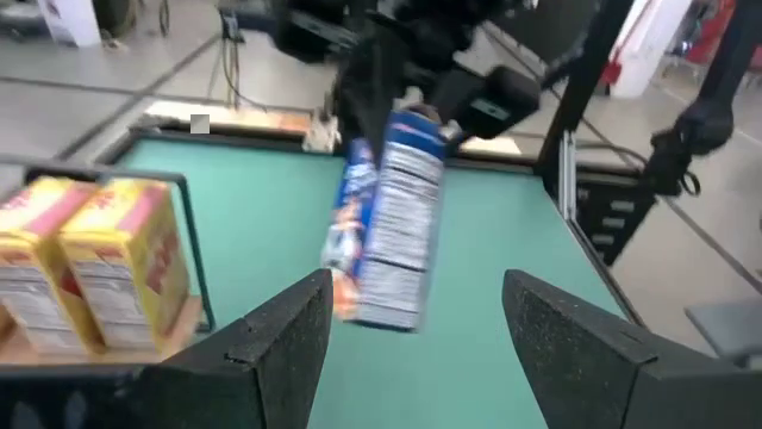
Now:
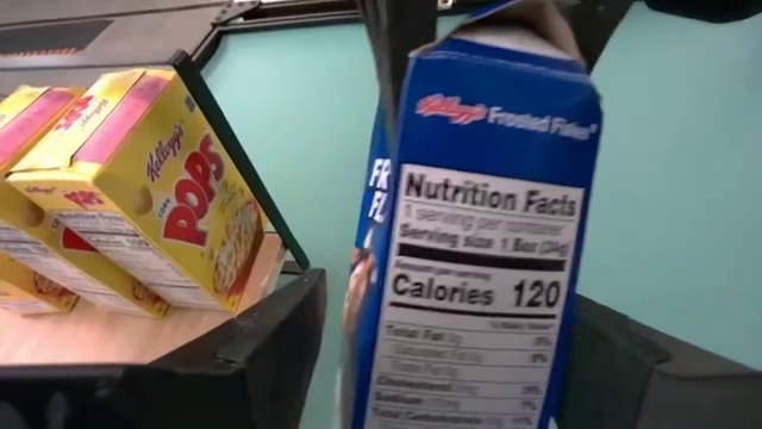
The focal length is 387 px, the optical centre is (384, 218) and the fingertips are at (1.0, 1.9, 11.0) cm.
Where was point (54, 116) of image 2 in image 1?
[83, 200]
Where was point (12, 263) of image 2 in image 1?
out of view
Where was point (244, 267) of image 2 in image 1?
[173, 318]
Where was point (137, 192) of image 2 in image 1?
[141, 252]
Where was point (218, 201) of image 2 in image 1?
[171, 267]
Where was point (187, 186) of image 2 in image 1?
[161, 253]
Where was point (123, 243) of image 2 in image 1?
[111, 286]
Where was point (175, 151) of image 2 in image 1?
[159, 231]
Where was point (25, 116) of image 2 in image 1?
[61, 197]
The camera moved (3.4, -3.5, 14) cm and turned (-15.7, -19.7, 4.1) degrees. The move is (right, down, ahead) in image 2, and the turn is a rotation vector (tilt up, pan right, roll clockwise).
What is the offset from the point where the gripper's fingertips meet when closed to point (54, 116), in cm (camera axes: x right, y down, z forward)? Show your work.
In image 1: (83, 200)
Lens distortion: small
Without the rotation = (83, 200) rotated by (15.7, 19.7, -4.1) degrees = (246, 117)
Parallax in x = 246 - 54 = 192 px
Pixels from centre = 246 - 384 = -138 px
Depth = (focal length · move right - pixels from centre · move ahead) / parallax = (387 · 3.4 - (-138) · 14) / 192 = (1315.8 - (-1932)) / 192 = 3247.8 / 192 = 16.9 cm
Right of the camera ≈ -14.6 cm
Down from the camera ≈ -4.5 cm
Offset = (right, down, depth) - fingertips = (-14.6, -4.5, 16.9) - (1.0, 1.9, 11.0) = (-15.6, -6.4, 5.9) cm
Would closing now pinch that exact spot? no
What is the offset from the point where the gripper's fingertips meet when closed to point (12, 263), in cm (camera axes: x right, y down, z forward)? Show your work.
In image 1: out of view, so can't triangulate
Depth ≈ 21.8 cm
Right of the camera ≈ -21.2 cm
Down from the camera ≈ 2.6 cm
Offset = (right, down, depth) - fingertips = (-21.2, 2.6, 21.8) - (1.0, 1.9, 11.0) = (-22.2, 0.7, 10.8) cm
Would closing now pinch that exact spot? no
